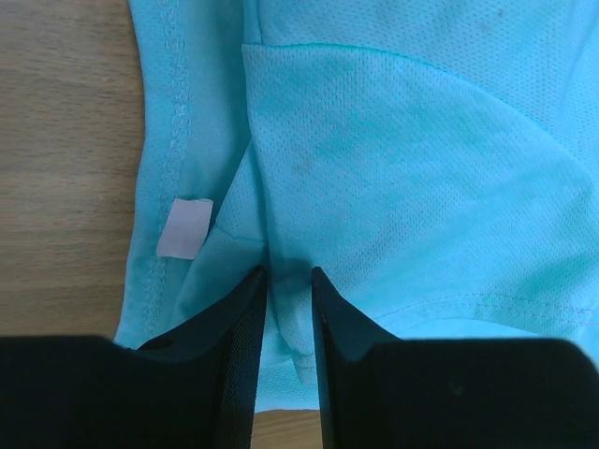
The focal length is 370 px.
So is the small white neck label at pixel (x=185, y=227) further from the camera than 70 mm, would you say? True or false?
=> True
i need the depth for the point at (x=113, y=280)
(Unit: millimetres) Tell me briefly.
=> 135 mm or so.
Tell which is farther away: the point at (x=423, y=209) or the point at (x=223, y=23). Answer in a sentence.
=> That would be the point at (x=423, y=209).
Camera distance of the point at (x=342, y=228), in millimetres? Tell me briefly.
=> Approximately 139 mm.
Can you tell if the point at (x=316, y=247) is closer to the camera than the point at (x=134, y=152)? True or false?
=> False
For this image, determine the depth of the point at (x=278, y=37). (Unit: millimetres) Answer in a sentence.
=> Its depth is about 100 mm.
